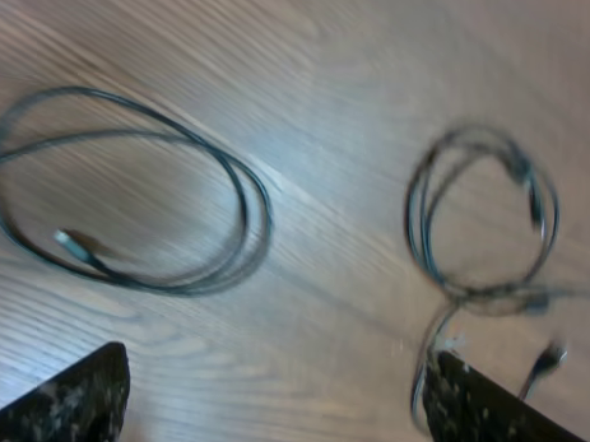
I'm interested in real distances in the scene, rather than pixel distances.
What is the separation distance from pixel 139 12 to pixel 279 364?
12.55 inches

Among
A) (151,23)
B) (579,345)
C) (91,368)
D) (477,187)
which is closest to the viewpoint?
(91,368)

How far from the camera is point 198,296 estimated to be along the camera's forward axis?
35.2cm

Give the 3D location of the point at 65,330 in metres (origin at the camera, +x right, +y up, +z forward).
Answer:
(-0.184, -0.088, 0.324)

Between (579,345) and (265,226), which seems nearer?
(265,226)

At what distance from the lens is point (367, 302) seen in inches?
15.78

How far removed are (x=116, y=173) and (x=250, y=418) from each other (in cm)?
25.0

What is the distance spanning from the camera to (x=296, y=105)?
354 mm

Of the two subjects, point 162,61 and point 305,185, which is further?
point 305,185

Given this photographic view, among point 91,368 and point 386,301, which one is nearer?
point 91,368

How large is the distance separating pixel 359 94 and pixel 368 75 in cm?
1.9

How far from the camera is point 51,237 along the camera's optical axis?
311 millimetres

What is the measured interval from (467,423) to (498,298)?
1.361 ft

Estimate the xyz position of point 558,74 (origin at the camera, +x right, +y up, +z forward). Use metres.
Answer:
(0.271, 0.151, 0.430)

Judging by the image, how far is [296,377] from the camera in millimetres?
390

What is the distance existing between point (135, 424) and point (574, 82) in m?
0.543

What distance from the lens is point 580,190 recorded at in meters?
0.459

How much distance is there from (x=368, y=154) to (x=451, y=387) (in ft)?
1.024

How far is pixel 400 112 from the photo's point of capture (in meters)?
0.383

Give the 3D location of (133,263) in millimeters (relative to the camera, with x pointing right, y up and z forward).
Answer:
(-132, -34, 332)

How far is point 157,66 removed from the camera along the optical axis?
31.7cm

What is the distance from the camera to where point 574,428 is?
51.0 cm

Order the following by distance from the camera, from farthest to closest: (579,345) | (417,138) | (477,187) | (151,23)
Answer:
(579,345) > (477,187) > (417,138) > (151,23)
